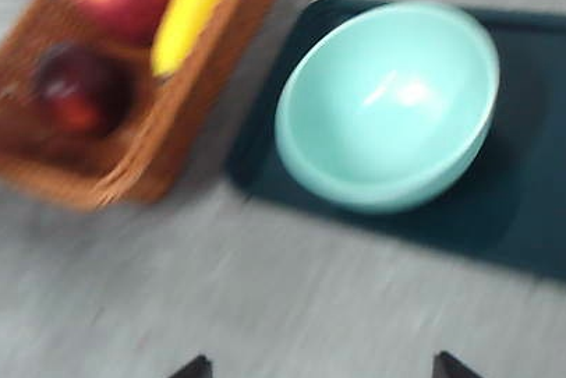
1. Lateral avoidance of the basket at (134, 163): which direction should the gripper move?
Right
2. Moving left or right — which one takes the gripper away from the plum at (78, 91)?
Right
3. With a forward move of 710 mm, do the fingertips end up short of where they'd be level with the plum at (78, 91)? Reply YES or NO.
NO
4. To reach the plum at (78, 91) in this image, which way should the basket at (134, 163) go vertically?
Up
